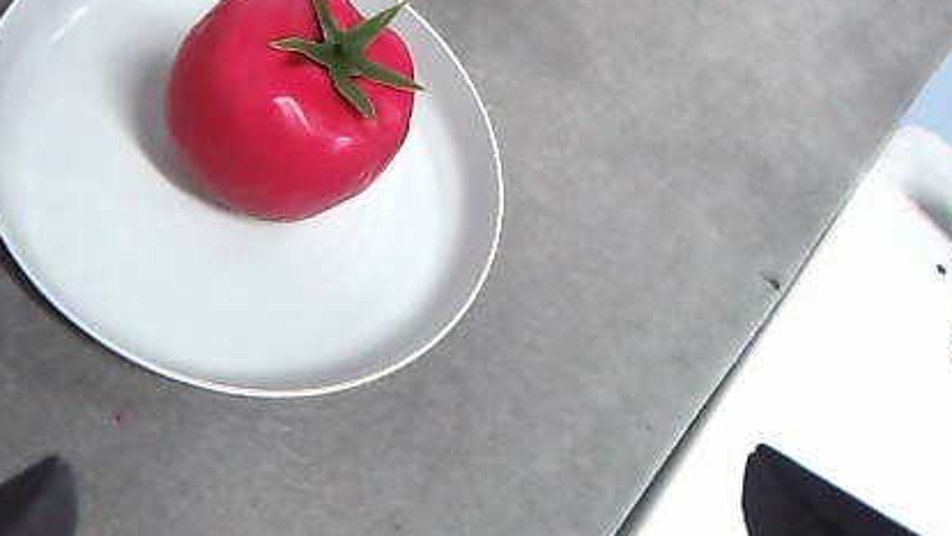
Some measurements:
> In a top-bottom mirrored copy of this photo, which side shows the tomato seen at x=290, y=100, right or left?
left
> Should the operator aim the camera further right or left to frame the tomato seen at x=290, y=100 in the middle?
left
